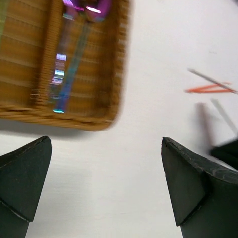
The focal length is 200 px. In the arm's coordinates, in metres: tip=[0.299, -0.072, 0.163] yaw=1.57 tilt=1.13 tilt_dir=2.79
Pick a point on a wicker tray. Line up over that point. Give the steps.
Wicker tray: pixel (100, 121)
Where the gripper would land: (45, 143)
Gap right in the picture ~ 0.049 m
Gap up in the picture ~ 0.027 m
Picture right, in the arm's axes = (cos(yaw), sin(yaw)) = (cos(1.57), sin(1.57)) = (0.001, 1.000)
Picture up, in the arm's axes = (-sin(yaw), cos(yaw)) = (-1.000, 0.001)
Move = gap right * picture right + gap up * picture up = 0.049 * (0.001, 1.000) + 0.027 * (-1.000, 0.001) = (-0.027, 0.049) m
Target = tip + move = (0.299, -0.072) + (-0.027, 0.049) = (0.272, -0.023) m
Length of the move = sqrt((-0.027)**2 + 0.049**2) = 0.056 m
Lined up before moving (within 0.02 m)? 0.056 >= 0.02, so no
